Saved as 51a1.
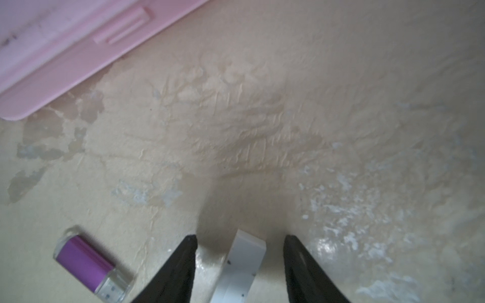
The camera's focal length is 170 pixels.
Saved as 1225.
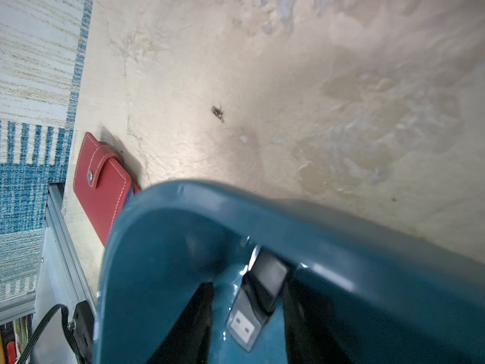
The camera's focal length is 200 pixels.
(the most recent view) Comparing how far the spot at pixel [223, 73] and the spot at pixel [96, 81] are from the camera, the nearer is the spot at pixel [223, 73].
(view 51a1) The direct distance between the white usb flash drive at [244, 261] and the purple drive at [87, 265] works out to 96 millimetres.
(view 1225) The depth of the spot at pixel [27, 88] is 295 millimetres.
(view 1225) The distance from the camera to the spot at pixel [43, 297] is 418 millimetres.
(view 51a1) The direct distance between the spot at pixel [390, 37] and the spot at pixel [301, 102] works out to 54 millimetres.
